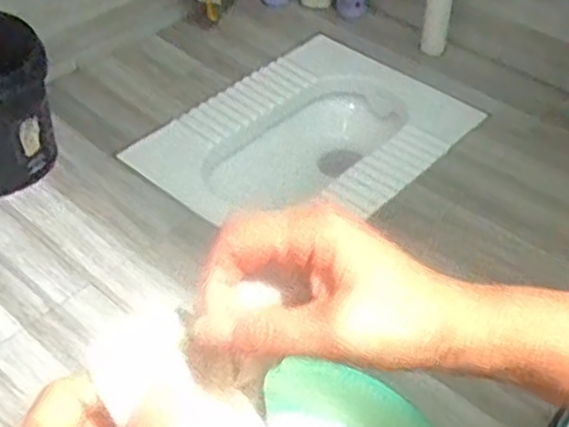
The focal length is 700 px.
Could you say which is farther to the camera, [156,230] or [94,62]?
[94,62]

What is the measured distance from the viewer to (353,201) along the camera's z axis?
1.131 meters

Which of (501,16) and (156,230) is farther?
(501,16)

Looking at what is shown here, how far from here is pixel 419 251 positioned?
1.041 meters

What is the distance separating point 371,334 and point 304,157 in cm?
113.9

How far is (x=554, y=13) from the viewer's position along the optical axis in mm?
1321

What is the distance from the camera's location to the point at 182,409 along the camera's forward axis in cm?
30.3

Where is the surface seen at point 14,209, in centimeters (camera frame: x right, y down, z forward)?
(-42.7, -0.6, 112.8)

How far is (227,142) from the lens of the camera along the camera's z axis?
130.5 cm

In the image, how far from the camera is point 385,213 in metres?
1.104

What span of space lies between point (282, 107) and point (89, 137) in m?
0.364

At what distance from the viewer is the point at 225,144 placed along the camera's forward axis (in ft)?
4.270

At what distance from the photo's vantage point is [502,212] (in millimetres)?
1107

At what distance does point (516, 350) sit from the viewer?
28.7 centimetres

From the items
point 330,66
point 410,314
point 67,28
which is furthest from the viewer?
point 330,66

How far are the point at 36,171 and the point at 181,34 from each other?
0.474 m

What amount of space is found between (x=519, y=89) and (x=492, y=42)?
112mm

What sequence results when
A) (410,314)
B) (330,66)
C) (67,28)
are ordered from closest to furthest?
(410,314) → (67,28) → (330,66)

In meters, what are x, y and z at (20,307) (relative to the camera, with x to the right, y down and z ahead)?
(-0.365, 0.131, 0.987)

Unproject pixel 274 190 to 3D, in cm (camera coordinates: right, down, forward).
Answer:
(-1.8, -4.4, 133.9)

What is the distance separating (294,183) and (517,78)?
51.6 centimetres

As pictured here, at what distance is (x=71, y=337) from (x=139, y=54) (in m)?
0.648

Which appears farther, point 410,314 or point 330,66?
point 330,66
